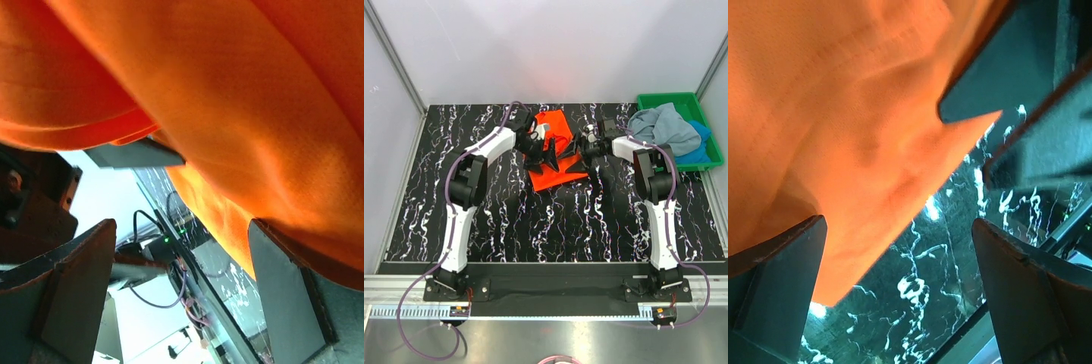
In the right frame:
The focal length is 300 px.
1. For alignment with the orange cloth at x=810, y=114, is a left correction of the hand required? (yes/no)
yes
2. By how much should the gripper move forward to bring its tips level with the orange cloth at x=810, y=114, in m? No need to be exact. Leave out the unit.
0.02
